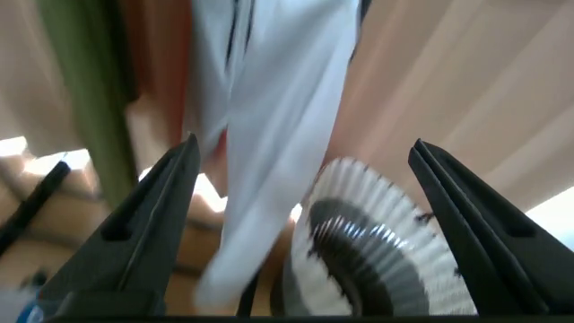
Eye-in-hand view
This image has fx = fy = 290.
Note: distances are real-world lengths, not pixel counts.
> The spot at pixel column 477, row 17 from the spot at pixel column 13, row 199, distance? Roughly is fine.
About 127 cm
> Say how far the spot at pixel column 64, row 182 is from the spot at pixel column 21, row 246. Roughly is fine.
About 20 cm
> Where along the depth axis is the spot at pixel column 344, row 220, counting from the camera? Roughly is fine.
About 91 cm
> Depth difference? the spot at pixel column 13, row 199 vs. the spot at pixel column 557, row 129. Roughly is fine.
About 17 cm
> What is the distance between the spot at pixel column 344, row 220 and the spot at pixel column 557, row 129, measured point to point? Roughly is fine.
About 57 cm
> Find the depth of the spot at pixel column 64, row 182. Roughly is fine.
About 90 cm
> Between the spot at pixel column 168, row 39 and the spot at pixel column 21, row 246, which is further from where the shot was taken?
The spot at pixel column 21, row 246
